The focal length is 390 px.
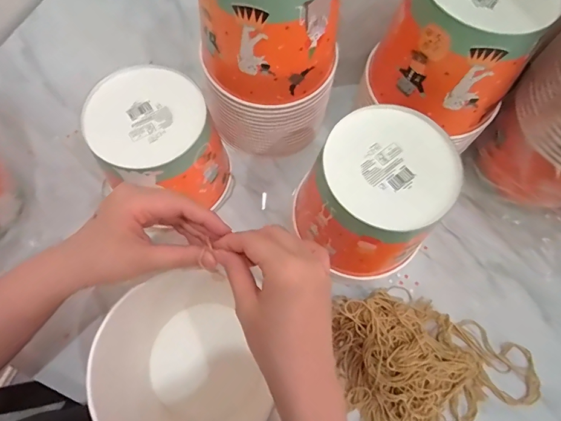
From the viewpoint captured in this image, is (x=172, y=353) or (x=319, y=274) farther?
(x=172, y=353)

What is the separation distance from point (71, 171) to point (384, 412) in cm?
50.6

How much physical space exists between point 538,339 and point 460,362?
144mm

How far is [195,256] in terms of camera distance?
0.32 m

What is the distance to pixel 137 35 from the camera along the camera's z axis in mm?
606

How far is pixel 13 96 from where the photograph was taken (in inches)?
22.44

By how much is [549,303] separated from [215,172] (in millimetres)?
457

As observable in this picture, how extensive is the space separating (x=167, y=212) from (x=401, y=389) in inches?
12.43

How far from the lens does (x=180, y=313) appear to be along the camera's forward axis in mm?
466

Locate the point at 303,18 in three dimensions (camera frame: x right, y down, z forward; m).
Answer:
(0.021, -0.173, 0.350)

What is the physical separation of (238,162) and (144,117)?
0.16m

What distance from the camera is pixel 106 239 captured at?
0.31 m

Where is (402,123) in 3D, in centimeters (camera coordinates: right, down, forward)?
(12.1, -8.7, 38.6)

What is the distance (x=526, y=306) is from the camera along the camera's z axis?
0.50 meters

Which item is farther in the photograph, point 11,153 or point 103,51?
point 103,51

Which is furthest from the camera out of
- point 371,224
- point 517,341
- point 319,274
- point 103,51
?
point 103,51

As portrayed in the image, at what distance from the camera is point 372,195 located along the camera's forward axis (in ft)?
1.17

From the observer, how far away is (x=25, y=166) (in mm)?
527

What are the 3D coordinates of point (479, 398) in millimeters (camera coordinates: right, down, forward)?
(228, 214, 444)

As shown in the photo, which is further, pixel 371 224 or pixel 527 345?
pixel 527 345

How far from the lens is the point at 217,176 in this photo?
48.7cm

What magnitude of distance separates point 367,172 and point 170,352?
302mm

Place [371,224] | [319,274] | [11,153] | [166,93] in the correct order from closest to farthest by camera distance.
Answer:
[319,274]
[371,224]
[166,93]
[11,153]
